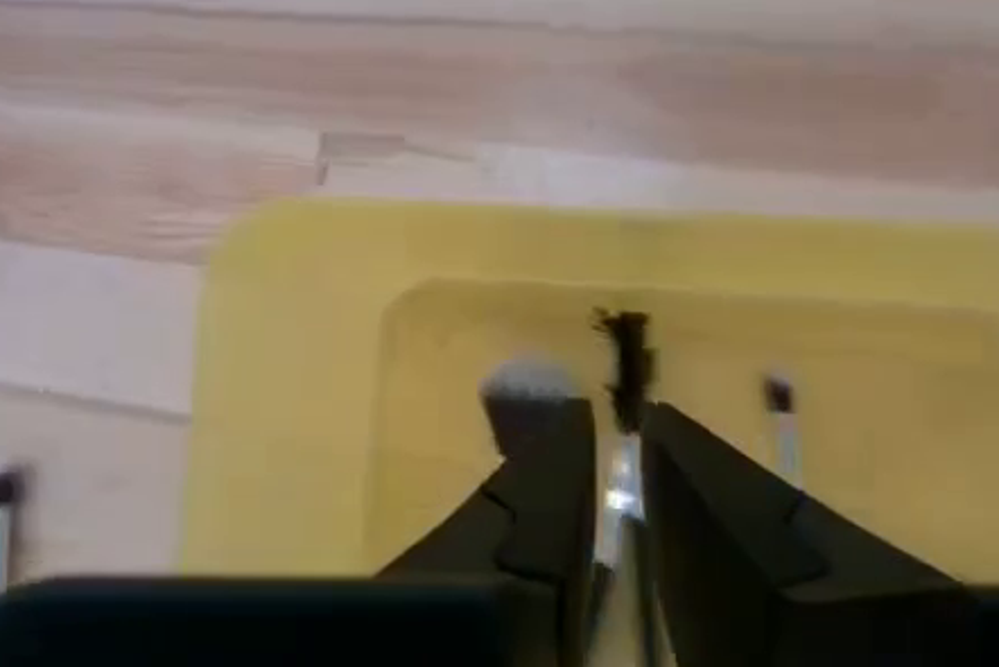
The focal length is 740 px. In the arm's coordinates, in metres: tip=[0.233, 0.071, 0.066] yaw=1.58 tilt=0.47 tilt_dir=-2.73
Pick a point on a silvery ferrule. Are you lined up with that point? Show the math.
Silvery ferrule: pixel (615, 487)
Going straight down, the gripper lands at: (655, 398)
Offset right in the image ≈ -0.010 m
Offset up in the image ≈ -0.023 m
Image right, in the arm's axes = (cos(yaw), sin(yaw)) = (cos(1.58), sin(1.58)) = (-0.009, 1.000)
Image up, in the arm's axes = (-sin(yaw), cos(yaw)) = (-1.000, -0.009)
Move = offset right × image right + offset up × image up = -0.010 × (-0.009, 1.000) + (-0.023) × (-1.000, -0.009) = (0.023, -0.010) m
New position = tip + move = (0.233, 0.071) + (0.023, -0.010) = (0.256, 0.061) m
Length of the move = √(0.023² + (-0.010)²) = 0.025 m
Lined up (within 0.02 m)? 0.025 ≥ 0.02, so no
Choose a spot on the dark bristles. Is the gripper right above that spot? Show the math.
Dark bristles: pixel (622, 347)
Going straight down, the gripper lands at: (655, 398)
Offset right in the image ≈ -0.009 m
Offset up in the image ≈ 0.013 m
Image right, in the arm's axes = (cos(yaw), sin(yaw)) = (cos(1.58), sin(1.58)) = (-0.009, 1.000)
Image up, in the arm's axes = (-sin(yaw), cos(yaw)) = (-1.000, -0.009)
Move = offset right × image right + offset up × image up = -0.009 × (-0.009, 1.000) + 0.013 × (-1.000, -0.009) = (-0.013, -0.009) m
New position = tip + move = (0.233, 0.071) + (-0.013, -0.009) = (0.220, 0.062) m
Length of the move = √((-0.013)² + (-0.009)²) = 0.016 m
Lined up (within 0.02 m)? 0.016 < 0.02, so yes
